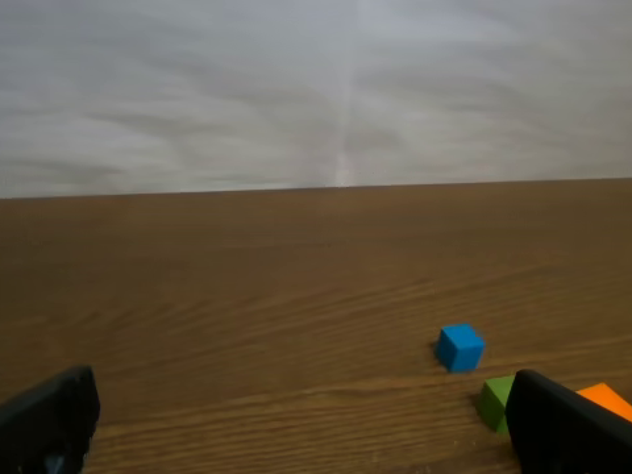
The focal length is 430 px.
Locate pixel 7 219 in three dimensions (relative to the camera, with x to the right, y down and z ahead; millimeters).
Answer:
(-375, -22, 499)

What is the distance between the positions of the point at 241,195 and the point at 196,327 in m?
0.291

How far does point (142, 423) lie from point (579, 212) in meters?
0.688

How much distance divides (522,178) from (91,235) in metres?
0.711

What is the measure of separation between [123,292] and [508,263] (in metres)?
0.434

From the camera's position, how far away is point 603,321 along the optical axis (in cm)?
43.6

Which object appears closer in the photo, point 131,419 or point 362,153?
point 131,419

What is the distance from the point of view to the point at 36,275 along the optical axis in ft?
1.338

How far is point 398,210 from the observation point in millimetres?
631

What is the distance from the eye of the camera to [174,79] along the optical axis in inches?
21.19

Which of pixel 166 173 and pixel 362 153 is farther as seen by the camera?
pixel 362 153

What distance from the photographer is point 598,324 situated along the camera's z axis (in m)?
0.431

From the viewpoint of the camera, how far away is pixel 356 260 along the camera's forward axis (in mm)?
493

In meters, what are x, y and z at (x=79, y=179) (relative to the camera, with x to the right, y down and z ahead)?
(-0.322, -0.078, 0.565)

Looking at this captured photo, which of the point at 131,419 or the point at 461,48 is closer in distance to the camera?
the point at 131,419

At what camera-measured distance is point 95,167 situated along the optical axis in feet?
1.846

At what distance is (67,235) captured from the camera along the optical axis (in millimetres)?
479

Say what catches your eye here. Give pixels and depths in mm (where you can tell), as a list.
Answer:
- orange cube (610, 398)
- green cube (494, 398): 301 mm
- blue cube (461, 345): 345 mm
- pale wall (307, 79): 588 mm
